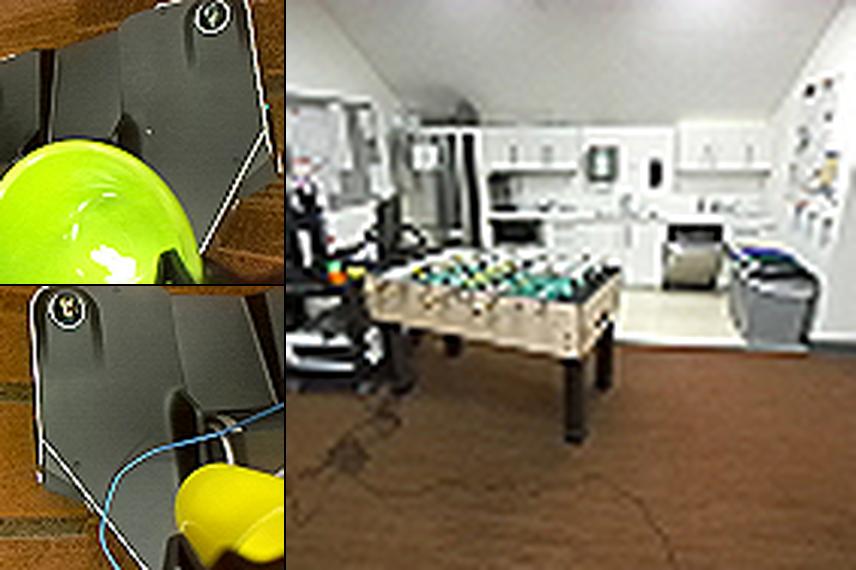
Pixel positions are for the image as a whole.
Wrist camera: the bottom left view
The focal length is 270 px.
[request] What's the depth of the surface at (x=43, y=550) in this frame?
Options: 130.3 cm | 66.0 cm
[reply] 66.0 cm
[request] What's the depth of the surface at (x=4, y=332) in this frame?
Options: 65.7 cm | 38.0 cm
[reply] 65.7 cm
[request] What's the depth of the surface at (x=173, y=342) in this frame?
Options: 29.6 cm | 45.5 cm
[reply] 45.5 cm
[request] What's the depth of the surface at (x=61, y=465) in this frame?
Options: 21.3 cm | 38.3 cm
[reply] 38.3 cm
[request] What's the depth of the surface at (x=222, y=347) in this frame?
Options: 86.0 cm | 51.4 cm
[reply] 51.4 cm
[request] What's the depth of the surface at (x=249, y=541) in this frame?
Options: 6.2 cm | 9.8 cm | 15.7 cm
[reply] 15.7 cm
